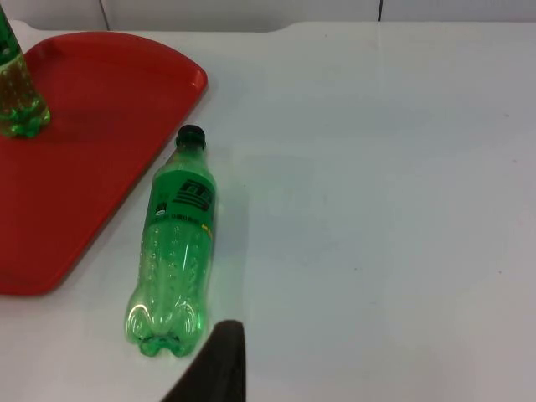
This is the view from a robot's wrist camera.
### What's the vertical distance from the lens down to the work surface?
About 0.389 metres.

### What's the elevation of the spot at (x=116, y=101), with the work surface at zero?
About 0.000 metres.

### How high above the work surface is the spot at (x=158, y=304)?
About 0.042 metres.

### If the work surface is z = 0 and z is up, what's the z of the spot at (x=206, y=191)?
About 0.046 metres.

